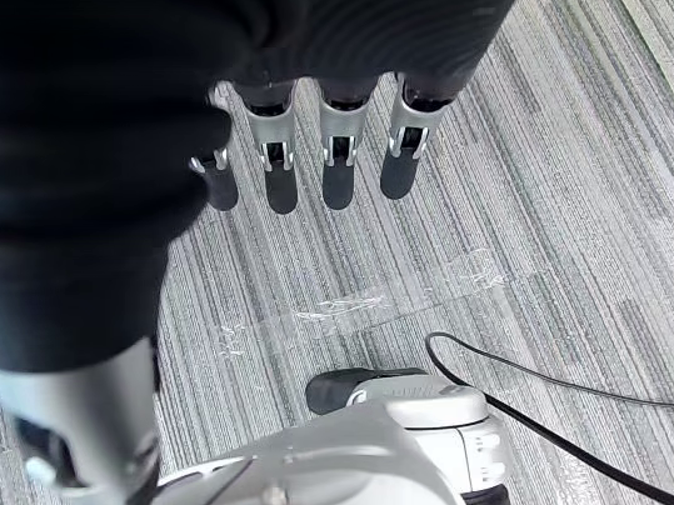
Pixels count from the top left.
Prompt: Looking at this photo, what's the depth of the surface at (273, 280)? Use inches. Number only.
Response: 23.9

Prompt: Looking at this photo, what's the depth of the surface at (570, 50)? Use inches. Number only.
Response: 26.7

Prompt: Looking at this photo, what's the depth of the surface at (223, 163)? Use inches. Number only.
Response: 6.4

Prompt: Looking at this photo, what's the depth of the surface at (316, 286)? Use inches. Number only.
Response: 23.8

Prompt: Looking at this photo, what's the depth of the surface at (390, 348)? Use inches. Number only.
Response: 22.8

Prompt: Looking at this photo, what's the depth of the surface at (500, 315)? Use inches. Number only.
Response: 23.2

